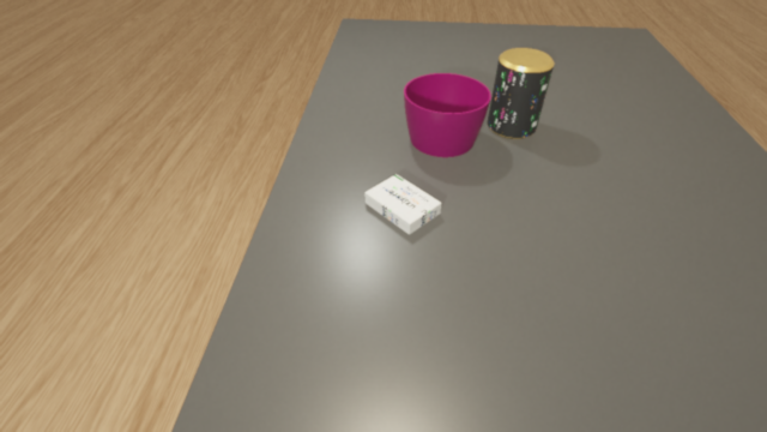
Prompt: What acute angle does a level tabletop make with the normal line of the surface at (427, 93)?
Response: 8 deg

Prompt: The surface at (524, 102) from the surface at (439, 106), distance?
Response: 127 millimeters

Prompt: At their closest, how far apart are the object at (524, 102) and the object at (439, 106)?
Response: 18 millimeters

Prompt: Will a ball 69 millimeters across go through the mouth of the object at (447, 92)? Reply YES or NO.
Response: YES

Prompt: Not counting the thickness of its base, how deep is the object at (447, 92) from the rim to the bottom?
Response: 73 millimeters

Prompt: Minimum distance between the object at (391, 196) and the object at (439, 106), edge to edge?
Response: 77 millimeters

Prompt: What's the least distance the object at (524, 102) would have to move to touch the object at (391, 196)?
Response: 191 millimeters

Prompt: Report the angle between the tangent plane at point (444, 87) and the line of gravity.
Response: 7 deg

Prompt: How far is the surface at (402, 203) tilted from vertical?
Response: 90 deg

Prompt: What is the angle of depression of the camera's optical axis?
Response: 42 deg

